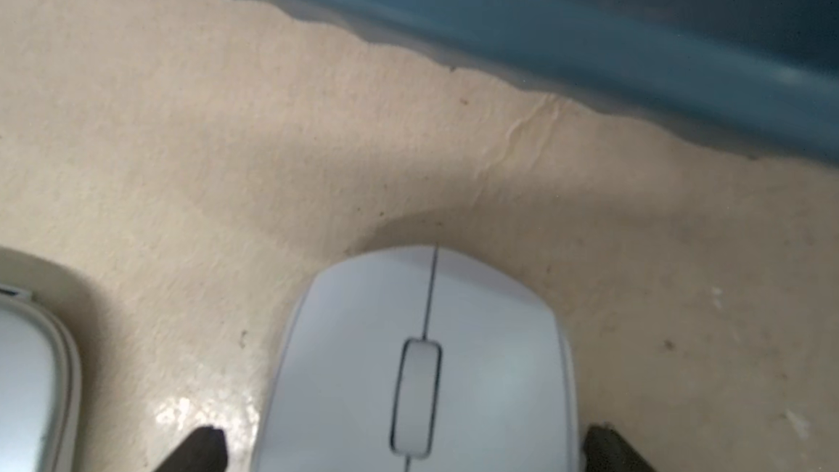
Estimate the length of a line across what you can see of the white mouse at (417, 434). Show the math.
True size ≈ 5.6 cm
Edge pixels: (260, 434), (577, 434)
Size in the image = 577 - 260 = 317 px
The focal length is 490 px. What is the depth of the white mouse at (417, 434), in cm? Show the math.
Distance = focal length · true size / size in the image = 490 · 5.6 / 317 = 8.7 cm
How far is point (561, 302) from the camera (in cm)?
10.4
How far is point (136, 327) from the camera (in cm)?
11.6
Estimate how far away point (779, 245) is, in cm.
9.9
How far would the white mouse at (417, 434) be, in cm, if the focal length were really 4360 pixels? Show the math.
Distance = focal length · true size / size in the image = 4360 · 5.6 / 317 = 77.0 cm
